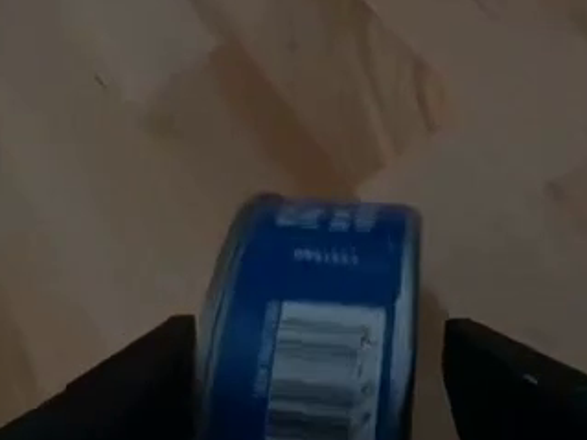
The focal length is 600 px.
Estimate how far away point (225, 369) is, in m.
0.090
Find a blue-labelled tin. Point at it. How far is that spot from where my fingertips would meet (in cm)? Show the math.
Where the fingertips would meet: pixel (331, 349), depth ~ 11.0 cm
Blue-labelled tin: pixel (306, 324), depth ~ 9.0 cm
Forward = object depth - fingertip depth = 9.0 - 11.0 = -2.0 cm
Right of the fingertips ~ -0.6 cm
Down from the fingertips ~ -0.7 cm
Total distance = sqrt(forward**2 + right**2 + down**2) = sqrt((-2.0)**2 + (-0.6)**2 + (-0.7)**2) = 2.2 cm
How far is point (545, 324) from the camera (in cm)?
16.4
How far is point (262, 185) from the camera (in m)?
0.198
